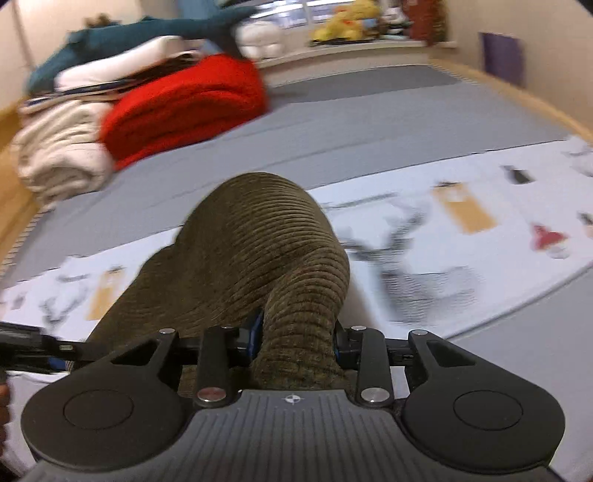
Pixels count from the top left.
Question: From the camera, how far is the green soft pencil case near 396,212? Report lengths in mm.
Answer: Not in view

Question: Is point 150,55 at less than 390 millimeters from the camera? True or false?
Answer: False

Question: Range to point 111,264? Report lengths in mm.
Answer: 500

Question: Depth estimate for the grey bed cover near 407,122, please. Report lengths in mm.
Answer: 622

